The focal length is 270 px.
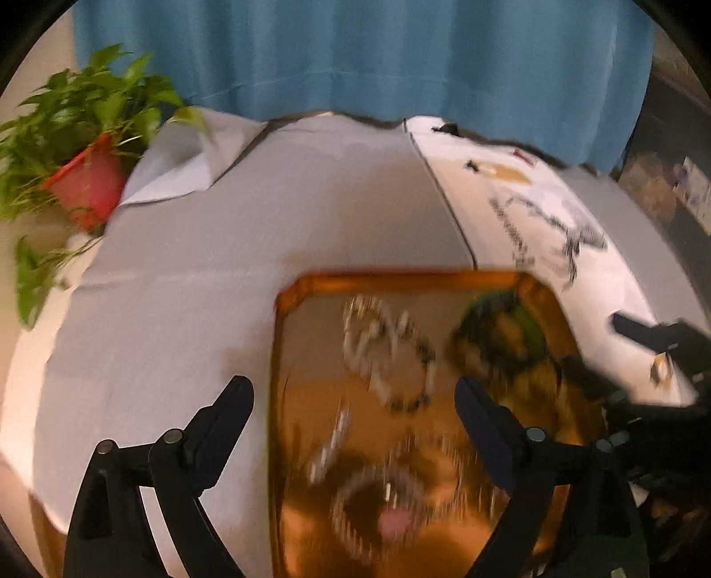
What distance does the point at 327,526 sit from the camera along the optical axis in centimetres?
12.7

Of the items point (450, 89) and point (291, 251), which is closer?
point (291, 251)

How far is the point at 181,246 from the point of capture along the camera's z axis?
26.6cm

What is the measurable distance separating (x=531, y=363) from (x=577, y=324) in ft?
0.328

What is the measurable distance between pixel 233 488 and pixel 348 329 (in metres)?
0.146

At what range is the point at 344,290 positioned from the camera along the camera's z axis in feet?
0.750

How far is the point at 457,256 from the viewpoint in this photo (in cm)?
25.8

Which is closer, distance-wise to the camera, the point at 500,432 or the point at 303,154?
the point at 500,432

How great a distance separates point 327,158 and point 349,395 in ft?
1.127

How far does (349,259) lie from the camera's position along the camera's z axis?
0.253 metres

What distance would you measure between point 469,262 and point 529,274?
64 millimetres

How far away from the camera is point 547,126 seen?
1.210 feet

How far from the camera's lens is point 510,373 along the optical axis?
0.181m

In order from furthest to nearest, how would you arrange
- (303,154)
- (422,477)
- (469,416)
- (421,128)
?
(421,128) → (303,154) → (422,477) → (469,416)

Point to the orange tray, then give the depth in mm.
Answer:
(400,281), 228 mm

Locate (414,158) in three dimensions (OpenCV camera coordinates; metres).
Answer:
(0.096, -0.224, 0.381)

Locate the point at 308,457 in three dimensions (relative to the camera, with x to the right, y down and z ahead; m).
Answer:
(-0.029, 0.100, 0.154)

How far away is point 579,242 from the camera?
0.941 ft
